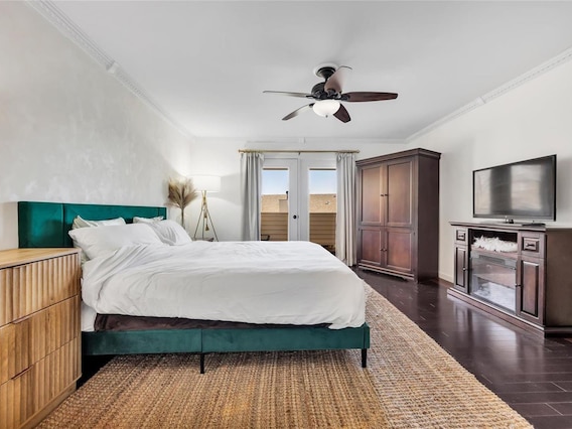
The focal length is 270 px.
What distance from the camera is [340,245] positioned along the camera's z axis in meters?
5.20

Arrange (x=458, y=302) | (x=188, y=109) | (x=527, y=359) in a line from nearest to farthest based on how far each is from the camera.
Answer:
(x=527, y=359), (x=458, y=302), (x=188, y=109)

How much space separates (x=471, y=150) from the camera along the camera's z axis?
146 inches

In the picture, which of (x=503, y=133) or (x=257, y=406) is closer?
(x=257, y=406)

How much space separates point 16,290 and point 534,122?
172 inches

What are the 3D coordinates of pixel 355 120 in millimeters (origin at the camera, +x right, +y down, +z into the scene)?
(1107, -1493, 4237)

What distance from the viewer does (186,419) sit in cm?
139

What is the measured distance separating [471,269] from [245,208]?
3666 millimetres

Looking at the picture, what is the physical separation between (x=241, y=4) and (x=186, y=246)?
2264 mm

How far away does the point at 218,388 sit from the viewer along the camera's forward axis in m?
1.63

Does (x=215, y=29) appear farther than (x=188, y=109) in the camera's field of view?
No

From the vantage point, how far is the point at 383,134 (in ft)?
16.5

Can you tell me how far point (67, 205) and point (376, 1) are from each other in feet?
8.88

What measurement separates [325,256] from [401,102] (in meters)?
2.47

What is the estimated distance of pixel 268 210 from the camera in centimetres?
545

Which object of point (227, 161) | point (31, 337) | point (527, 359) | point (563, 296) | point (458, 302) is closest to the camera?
point (31, 337)

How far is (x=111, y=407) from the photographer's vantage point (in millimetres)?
1465

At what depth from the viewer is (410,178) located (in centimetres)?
418

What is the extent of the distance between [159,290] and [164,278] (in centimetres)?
8

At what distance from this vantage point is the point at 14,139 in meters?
1.66

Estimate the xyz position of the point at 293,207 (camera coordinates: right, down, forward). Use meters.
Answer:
(0.15, -0.13, 5.39)

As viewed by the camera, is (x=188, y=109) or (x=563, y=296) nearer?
(x=563, y=296)

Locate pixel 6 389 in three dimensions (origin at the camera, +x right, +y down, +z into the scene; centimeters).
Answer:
(-124, 77, 116)
